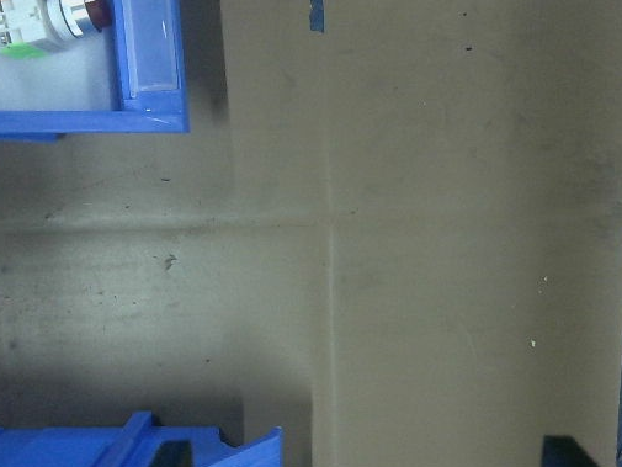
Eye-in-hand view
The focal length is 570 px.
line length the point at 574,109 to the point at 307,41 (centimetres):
20
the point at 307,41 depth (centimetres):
41
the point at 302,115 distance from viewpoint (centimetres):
42
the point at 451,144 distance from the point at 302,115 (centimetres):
11
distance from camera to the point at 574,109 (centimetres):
41
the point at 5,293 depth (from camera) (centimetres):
43
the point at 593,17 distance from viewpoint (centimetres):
41
